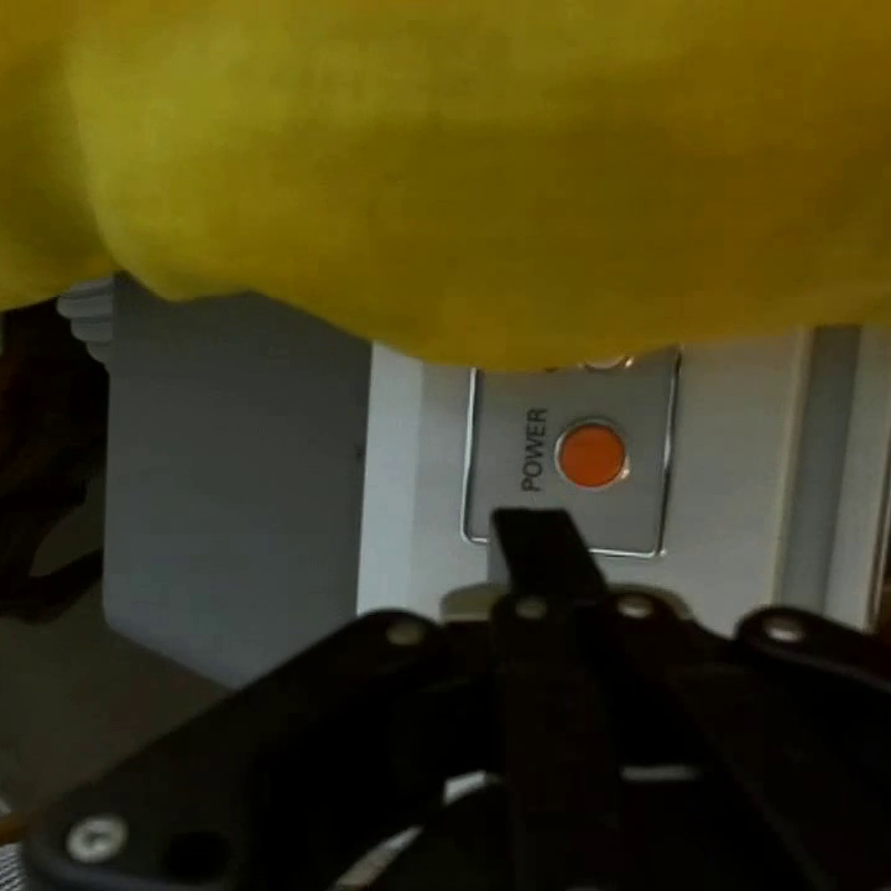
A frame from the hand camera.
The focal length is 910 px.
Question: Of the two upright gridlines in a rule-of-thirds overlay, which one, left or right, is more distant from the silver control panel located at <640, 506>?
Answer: Left

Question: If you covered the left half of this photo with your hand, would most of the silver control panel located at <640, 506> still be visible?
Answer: Yes

